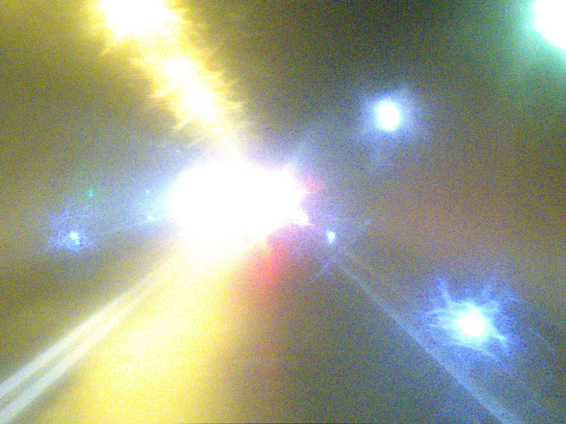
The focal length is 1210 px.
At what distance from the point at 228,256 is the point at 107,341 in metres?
25.1

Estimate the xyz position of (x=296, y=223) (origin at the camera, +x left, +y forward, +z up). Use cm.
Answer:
(-43, 3720, -36)

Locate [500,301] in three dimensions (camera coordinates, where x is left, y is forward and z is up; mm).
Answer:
(-2707, 15144, -1112)

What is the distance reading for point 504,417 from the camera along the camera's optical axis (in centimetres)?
830

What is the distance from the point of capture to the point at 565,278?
13239 millimetres

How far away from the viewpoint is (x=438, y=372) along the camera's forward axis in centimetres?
1048

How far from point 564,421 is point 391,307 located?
8481 millimetres

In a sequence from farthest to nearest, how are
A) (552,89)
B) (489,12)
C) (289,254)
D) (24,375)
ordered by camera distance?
(289,254), (489,12), (552,89), (24,375)

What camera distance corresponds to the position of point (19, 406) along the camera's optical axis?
8404mm

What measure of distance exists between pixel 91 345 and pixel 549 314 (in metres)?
5.09

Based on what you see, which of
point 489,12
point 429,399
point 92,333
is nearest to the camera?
point 429,399

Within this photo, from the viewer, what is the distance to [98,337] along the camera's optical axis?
484 inches

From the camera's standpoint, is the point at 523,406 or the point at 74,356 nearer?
the point at 523,406

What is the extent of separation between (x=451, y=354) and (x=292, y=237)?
26012mm

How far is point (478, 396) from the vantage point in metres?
9.13

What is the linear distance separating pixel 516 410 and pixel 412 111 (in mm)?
20661

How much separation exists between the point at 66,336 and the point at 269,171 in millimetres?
25812

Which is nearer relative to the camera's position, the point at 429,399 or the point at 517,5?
the point at 429,399

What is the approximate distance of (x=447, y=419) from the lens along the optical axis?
8549 millimetres

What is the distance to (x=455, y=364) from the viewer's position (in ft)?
35.2

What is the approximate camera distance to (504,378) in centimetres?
786

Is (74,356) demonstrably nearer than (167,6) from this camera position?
Yes

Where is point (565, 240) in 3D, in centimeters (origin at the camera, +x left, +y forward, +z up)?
(-310, 1330, -31)
